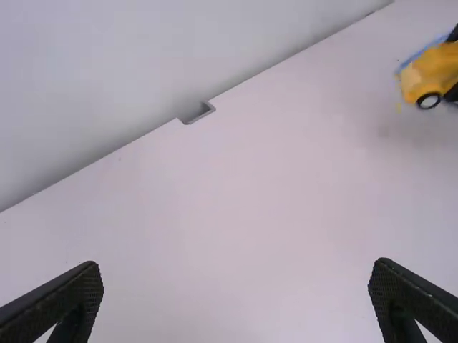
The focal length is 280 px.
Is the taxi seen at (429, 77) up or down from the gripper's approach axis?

Up.

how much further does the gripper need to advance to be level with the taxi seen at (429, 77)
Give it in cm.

27.6 centimetres.

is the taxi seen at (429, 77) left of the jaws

No.

